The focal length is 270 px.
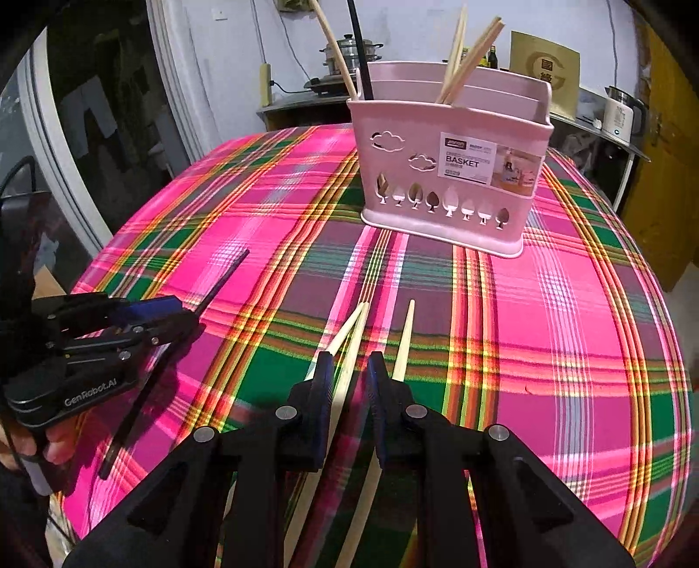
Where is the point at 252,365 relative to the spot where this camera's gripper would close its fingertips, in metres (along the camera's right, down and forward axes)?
(-0.059, 0.008, 0.024)

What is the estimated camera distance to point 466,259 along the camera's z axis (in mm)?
188

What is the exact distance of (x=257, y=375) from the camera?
0.15m

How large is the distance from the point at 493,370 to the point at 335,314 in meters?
0.10

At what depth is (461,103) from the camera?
15.2cm

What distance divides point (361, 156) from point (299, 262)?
9.6 cm

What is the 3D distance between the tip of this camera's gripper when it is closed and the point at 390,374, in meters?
0.03

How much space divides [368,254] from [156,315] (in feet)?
0.54

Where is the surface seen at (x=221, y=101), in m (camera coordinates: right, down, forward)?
(-0.544, -0.827, 0.843)

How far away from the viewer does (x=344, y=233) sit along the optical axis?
8.84 inches

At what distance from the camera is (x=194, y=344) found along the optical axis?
169 mm

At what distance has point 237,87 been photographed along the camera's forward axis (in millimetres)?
867

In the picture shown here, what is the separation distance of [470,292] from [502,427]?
0.11 m

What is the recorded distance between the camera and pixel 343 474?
10.8 centimetres

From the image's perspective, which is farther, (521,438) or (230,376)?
(230,376)

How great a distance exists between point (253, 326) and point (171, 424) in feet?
0.29

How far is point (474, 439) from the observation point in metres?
0.07

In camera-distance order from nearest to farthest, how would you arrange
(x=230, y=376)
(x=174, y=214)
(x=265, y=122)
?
(x=230, y=376), (x=174, y=214), (x=265, y=122)

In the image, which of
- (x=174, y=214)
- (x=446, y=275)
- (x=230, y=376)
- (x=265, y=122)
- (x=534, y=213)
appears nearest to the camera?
(x=230, y=376)

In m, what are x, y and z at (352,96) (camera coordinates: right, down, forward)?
(0.003, -0.140, 0.154)

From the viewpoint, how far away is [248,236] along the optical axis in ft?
0.80

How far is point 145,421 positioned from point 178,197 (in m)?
0.37

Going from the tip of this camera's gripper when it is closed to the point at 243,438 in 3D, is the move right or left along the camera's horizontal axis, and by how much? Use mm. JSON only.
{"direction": "left", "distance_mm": 32}

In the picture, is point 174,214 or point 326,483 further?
point 174,214

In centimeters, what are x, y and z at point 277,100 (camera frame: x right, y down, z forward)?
(-36.1, -98.7, 108.6)

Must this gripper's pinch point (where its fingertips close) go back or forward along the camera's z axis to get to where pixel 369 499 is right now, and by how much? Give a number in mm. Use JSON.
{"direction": "back", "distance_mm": 32}

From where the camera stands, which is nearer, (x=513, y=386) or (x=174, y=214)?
(x=513, y=386)
